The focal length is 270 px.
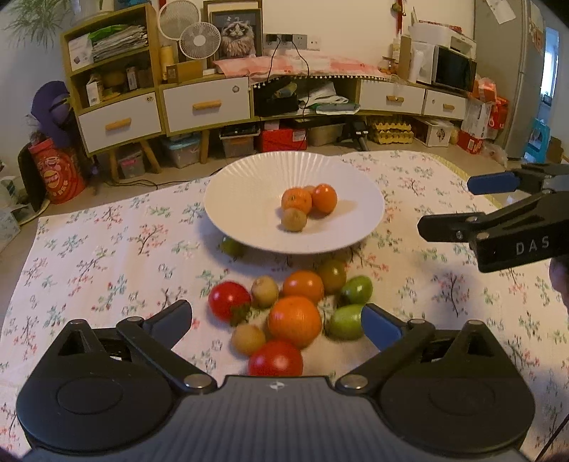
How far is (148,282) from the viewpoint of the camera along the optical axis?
0.249 metres

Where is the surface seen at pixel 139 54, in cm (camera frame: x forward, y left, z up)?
(79.8, 58.0, 80.3)

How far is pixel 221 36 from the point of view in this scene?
0.944m

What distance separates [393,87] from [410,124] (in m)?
0.370

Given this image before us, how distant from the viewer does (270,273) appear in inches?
10.23

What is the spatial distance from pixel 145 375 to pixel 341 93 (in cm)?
137.3

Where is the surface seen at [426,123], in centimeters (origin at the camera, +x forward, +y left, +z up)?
(128.1, -89.2, 71.5)

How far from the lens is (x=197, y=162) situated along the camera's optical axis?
3.759 feet

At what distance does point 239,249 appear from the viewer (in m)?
0.274

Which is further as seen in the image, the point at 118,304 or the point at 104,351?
the point at 118,304

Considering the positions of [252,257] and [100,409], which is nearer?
[100,409]

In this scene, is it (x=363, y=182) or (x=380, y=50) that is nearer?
(x=363, y=182)

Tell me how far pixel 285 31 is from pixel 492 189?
1.325m

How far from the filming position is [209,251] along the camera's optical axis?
0.281m

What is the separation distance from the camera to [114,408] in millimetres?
43

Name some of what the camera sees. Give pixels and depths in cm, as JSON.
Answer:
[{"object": "large orange", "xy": [294, 321], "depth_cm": 19.0}]

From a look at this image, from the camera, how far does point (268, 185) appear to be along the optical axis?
0.349 metres

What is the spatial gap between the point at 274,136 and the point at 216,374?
1124 millimetres
